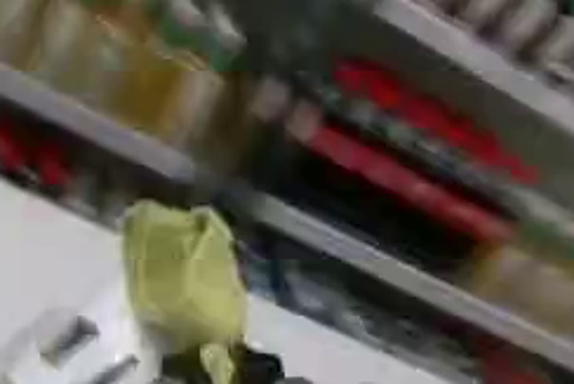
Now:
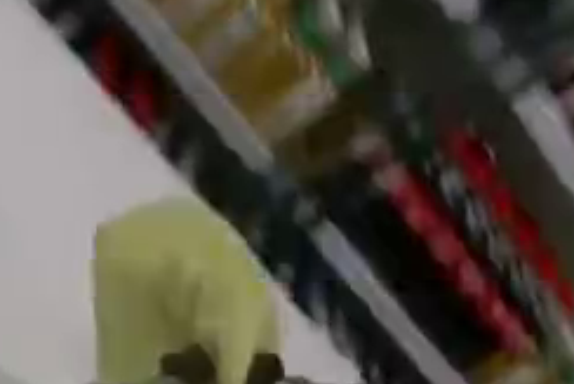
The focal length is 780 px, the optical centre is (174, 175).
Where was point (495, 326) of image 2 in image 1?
[462, 223]
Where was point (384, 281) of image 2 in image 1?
[347, 226]
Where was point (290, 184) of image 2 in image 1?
[218, 180]
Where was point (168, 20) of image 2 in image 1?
[44, 80]
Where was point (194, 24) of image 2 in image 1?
[68, 74]
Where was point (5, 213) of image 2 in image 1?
out of view
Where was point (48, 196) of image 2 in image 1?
out of view
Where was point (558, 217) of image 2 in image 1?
[485, 100]
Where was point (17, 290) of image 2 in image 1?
out of view
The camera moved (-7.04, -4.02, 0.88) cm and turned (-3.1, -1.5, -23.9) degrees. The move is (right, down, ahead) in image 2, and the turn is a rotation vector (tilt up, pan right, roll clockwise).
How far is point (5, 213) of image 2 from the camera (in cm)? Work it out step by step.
In image 1: out of view, so can't triangulate
Depth by eye ~ 40.5 cm
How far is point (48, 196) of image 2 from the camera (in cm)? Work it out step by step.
In image 1: out of view, so can't triangulate
Depth by eye ~ 45.1 cm
